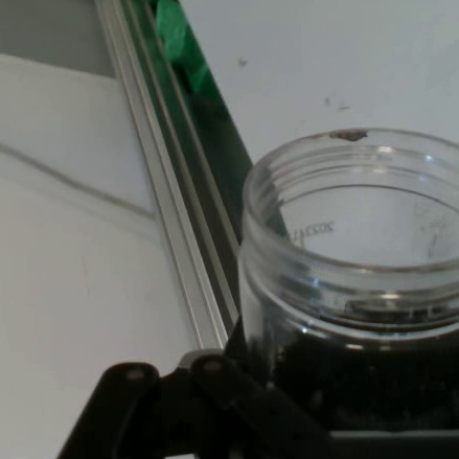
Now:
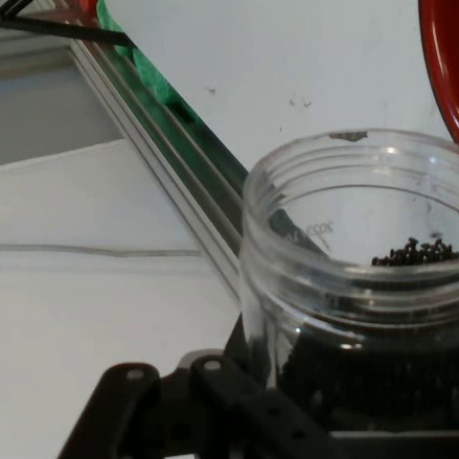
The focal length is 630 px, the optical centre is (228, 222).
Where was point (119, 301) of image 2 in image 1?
[58, 231]
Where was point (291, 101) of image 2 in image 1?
[327, 101]
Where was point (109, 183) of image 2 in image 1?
[86, 115]
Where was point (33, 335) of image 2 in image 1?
out of view
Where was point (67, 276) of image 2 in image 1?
[14, 187]
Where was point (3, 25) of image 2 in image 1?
out of view
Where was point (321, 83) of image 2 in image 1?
[369, 93]
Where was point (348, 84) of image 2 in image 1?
[399, 103]
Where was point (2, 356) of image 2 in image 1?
out of view
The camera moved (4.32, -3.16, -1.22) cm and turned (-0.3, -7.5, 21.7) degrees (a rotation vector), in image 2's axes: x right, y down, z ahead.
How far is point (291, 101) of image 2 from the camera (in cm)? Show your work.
In image 1: (327, 101)
Lens distortion: small
Corrected for the turn = (327, 101) rotated by (0.3, 7.5, -21.7) degrees = (357, 50)
Disparity in x = 357 - 291 = 66 px
Pixels from centre = 357 - 228 = 129 px
Depth = (focal length * move right - pixels from centre * move ahead) / disparity = (630 * 4.32 - 129 * (-1.22)) / 66 = (2721.6 - (-157.38)) / 66 = 2878.98 / 66 = 43.6 cm
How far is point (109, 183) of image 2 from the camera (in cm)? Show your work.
In image 1: (86, 115)
Lens distortion: small
Corrected for the turn = (86, 115) rotated by (0.3, 7.5, -21.7) degrees = (140, 158)
Disparity in x = 140 - 109 = 31 px
Pixels from centre = 140 - 228 = -88 px
Depth = (focal length * move right - pixels from centre * move ahead) / disparity = (630 * 4.32 - (-88) * (-1.22)) / 31 = (2721.6 - 107.36) / 31 = 2614.24 / 31 = 84.3 cm
